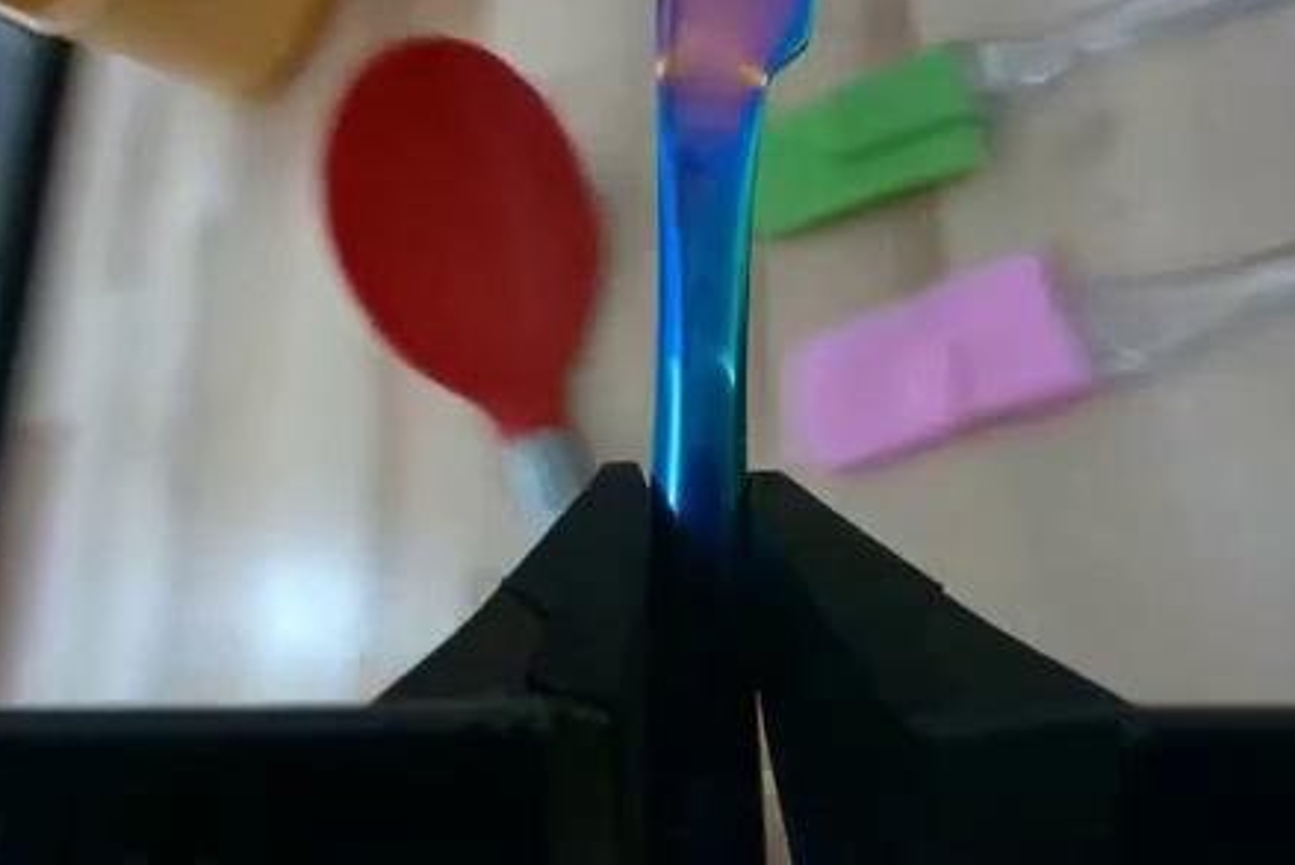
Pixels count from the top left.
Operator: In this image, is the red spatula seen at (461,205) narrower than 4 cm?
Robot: No.
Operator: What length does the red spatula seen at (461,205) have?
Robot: 10 cm.
